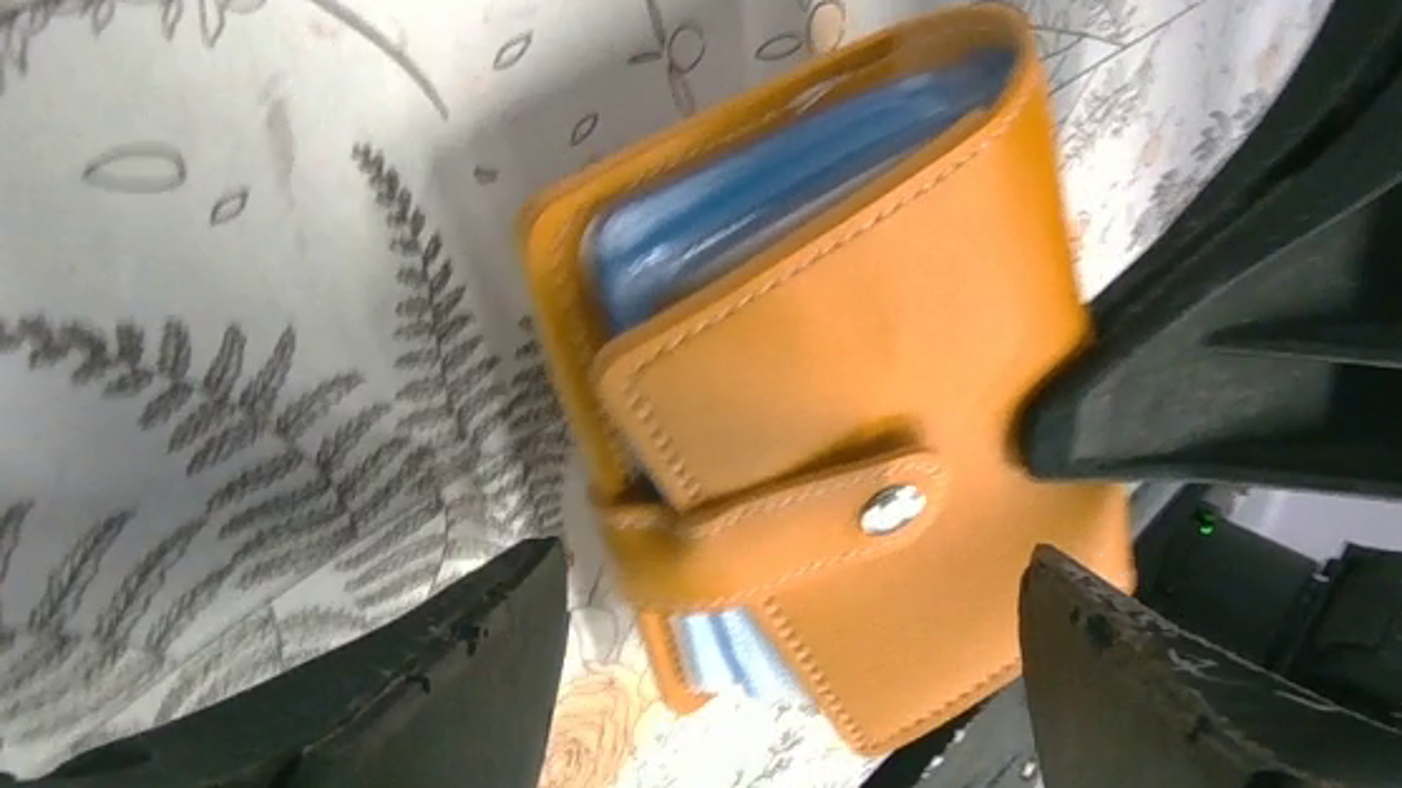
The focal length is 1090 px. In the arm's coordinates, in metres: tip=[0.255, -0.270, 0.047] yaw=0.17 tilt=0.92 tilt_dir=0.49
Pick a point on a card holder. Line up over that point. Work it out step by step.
Card holder: at (799, 388)
Going straight down, the gripper lands at: (769, 554)
Error right in the picture ~ 0.007 m
Error up in the picture ~ 0.024 m
Picture right, in the arm's axes = (cos(yaw), sin(yaw)) = (cos(0.17), sin(0.17)) = (0.986, 0.169)
Picture up, in the arm's axes = (-sin(yaw), cos(yaw)) = (-0.169, 0.986)
Move = error right * picture right + error up * picture up = 0.007 * (0.986, 0.169) + 0.024 * (-0.169, 0.986) = (0.003, 0.025) m
Target = tip + move = (0.255, -0.270) + (0.003, 0.025) = (0.258, -0.245) m
Distance to move = sqrt(0.003**2 + 0.025**2) = 0.025 m
Lined up to begin with (within 0.02 m)? 0.025 >= 0.02, so no
